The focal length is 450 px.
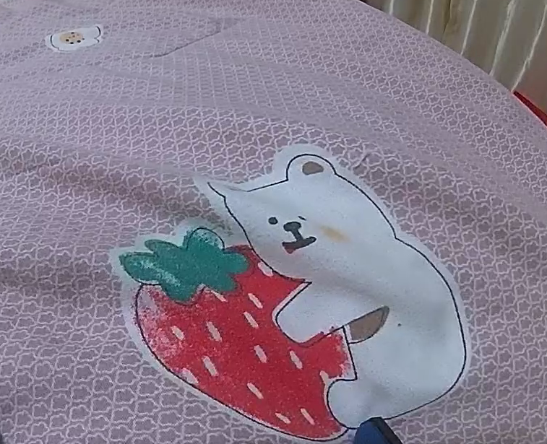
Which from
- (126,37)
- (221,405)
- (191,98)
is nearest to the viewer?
(221,405)

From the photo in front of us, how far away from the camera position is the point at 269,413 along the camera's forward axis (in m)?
0.086

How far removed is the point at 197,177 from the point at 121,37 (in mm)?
138

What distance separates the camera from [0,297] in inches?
3.86

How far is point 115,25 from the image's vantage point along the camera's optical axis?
0.782ft

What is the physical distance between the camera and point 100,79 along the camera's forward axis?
0.580 feet

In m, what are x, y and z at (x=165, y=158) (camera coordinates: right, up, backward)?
(-0.033, 0.020, -0.135)

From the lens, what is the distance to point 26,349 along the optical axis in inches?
3.48

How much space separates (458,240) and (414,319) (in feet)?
0.111

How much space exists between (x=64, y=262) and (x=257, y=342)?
54mm

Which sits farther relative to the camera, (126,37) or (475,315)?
(126,37)

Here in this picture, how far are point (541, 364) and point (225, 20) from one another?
0.730 ft

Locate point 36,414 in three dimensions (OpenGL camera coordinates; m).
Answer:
(-0.049, -0.040, -0.077)

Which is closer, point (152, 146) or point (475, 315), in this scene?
point (475, 315)

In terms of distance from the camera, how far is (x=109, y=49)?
0.679ft

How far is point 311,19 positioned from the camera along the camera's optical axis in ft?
0.750

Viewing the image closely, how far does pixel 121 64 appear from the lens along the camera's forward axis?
189 mm

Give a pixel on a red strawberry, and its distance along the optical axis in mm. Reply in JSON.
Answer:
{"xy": [235, 344], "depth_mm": 97}
